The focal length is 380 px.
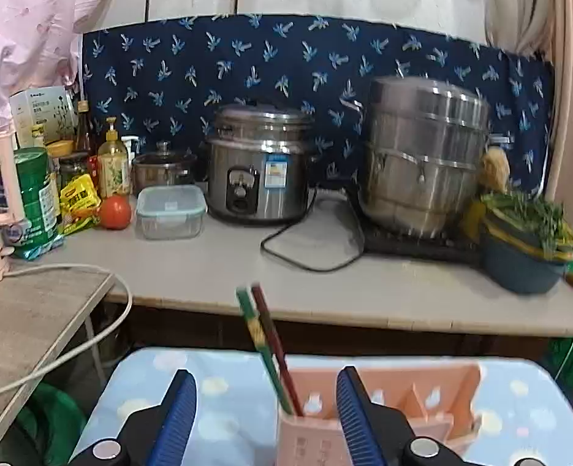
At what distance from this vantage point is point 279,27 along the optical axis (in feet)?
3.061

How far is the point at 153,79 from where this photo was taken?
3.309ft

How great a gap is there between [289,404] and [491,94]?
3.554 feet

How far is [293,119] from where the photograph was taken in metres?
0.798

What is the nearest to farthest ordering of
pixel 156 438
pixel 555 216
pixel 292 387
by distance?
pixel 156 438, pixel 292 387, pixel 555 216

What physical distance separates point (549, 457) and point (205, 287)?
58.3 cm

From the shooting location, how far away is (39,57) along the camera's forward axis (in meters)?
0.778

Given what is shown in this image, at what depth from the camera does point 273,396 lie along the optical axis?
0.446 meters

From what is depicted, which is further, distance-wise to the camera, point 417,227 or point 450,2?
point 450,2

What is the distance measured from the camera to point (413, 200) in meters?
0.732

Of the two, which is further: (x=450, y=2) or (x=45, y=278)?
(x=450, y=2)

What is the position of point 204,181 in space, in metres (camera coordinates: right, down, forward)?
(-0.238, -0.152, 1.080)

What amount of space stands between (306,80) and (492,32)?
674 mm

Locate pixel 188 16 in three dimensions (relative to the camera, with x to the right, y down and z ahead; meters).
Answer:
(-0.265, -0.625, 0.924)

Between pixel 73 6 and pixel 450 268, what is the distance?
1.177 m

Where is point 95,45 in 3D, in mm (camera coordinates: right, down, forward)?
(-568, -596, 952)

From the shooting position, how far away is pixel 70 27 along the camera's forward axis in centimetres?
81.9

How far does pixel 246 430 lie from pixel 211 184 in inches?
23.25

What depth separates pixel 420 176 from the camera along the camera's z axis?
70.3cm

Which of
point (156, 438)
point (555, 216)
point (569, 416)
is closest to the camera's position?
point (156, 438)

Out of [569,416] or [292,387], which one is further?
[569,416]

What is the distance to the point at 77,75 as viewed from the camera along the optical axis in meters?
0.989

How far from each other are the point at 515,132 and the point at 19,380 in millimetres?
1241
